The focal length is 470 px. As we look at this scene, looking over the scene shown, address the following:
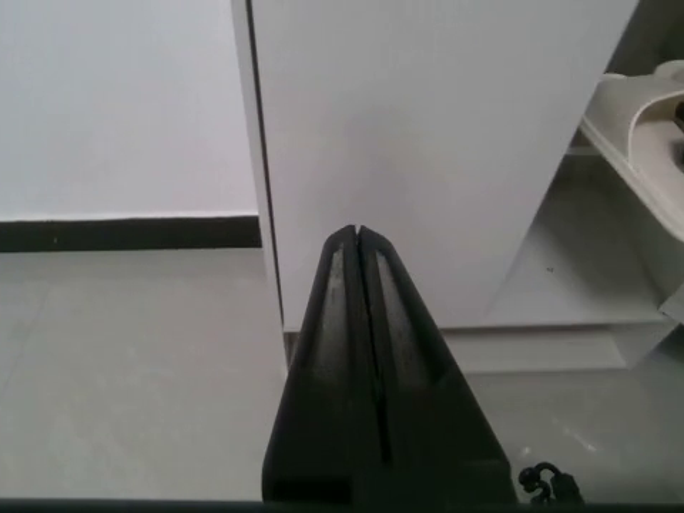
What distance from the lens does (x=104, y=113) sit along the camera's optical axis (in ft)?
1.841

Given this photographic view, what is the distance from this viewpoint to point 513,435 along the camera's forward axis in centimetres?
58.2

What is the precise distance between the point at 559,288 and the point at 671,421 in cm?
24.7

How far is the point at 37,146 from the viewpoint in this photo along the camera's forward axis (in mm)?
584

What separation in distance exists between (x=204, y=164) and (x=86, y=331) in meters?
0.290

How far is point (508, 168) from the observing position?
1.196ft

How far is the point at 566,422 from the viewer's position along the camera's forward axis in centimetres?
59.9

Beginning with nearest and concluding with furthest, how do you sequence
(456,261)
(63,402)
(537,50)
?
(537,50) → (456,261) → (63,402)

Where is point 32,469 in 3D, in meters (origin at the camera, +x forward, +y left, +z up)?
(0.520, 0.369, -0.253)

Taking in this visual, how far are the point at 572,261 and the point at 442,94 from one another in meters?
0.362

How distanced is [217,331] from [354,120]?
423 mm

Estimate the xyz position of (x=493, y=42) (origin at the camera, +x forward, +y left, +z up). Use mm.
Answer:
(290, -93, 132)

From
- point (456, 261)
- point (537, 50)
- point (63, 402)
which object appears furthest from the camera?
point (63, 402)

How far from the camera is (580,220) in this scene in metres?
0.619

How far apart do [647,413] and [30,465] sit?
77.4cm

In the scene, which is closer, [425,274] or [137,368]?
[425,274]

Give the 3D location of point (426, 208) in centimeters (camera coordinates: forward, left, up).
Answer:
(38.9, -6.9, 4.0)

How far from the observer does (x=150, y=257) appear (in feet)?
2.336

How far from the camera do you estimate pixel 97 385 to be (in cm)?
58.6

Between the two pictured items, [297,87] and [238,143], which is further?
[238,143]

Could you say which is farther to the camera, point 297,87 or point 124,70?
point 124,70

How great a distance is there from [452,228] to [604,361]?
394 millimetres

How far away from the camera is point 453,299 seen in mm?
491
